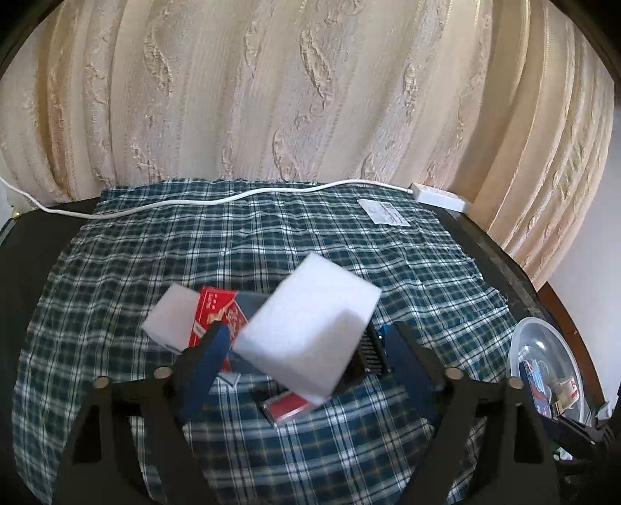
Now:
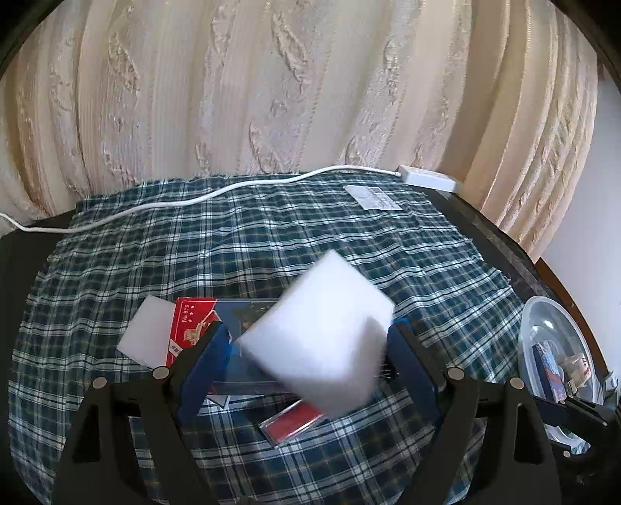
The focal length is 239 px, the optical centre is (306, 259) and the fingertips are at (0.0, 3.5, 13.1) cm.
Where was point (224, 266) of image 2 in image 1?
[243, 264]
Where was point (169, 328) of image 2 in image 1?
[193, 312]
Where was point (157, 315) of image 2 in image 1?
[182, 301]
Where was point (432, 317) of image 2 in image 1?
[426, 327]
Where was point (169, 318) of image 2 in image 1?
[193, 304]
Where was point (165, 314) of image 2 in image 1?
[189, 300]
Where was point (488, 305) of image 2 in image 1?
[482, 321]
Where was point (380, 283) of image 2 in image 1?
[382, 292]
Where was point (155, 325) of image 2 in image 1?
[179, 309]
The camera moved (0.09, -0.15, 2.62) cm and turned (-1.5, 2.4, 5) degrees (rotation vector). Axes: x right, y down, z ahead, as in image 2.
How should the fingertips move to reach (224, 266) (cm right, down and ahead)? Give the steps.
In image 1: (243, 264)
Lens distortion: small
Corrected for the turn = (243, 264) rotated by (1.5, -2.4, -5) degrees = (233, 264)
Parallax in x = 233 - 224 = 9 px, too small to triangulate
Estimated depth ≈ 22.3 cm
Right of the camera ≈ -7.9 cm
Down from the camera ≈ 0.7 cm
Offset = (right, down, depth) - fingertips = (-7.9, 0.7, 22.3) - (0.0, 3.5, 13.1) = (-7.9, -2.8, 9.2) cm
Between the fingers? no
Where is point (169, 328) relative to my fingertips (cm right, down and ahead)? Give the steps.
In image 1: (193, 312)
Lens distortion: too large to triangulate
Estimated depth ≈ 13.7 cm
Right of the camera ≈ -9.2 cm
Down from the camera ≈ 4.6 cm
Offset = (right, down, depth) - fingertips = (-9.2, 4.6, 13.7) - (0.0, 3.5, 13.1) = (-9.2, 1.1, 0.6) cm
Between the fingers? no
